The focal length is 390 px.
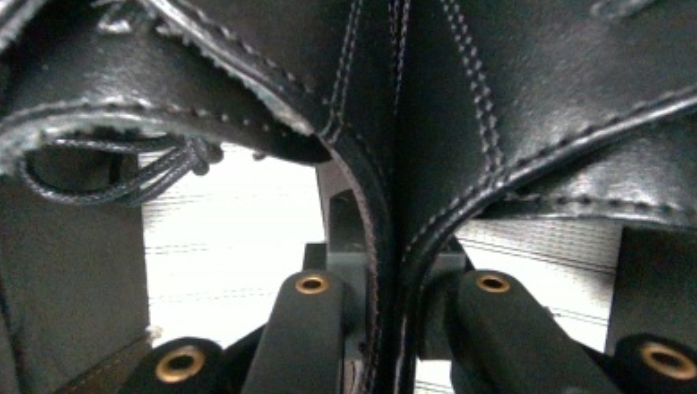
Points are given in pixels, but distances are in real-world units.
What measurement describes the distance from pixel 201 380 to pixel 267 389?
0.034ft

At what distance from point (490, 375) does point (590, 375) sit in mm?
13

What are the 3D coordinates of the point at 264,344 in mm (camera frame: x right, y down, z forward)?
(-13, 22, 58)

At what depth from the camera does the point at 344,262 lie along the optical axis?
0.079 meters

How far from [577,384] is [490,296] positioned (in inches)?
0.84

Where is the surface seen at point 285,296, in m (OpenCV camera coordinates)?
(-0.011, 0.018, 0.071)

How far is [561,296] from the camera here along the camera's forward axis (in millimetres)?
233

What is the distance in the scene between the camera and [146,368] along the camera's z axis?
0.055 meters

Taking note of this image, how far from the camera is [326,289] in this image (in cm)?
7.3

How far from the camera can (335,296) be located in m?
0.071

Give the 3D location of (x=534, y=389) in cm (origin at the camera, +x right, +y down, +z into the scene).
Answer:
(2.4, 2.5, 5.0)

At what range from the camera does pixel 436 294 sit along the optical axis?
0.266ft

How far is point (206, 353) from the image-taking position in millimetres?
59

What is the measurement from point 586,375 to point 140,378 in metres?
0.060

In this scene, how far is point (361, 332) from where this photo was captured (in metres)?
0.081

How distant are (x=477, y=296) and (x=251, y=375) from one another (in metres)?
0.041

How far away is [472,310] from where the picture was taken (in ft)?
0.221
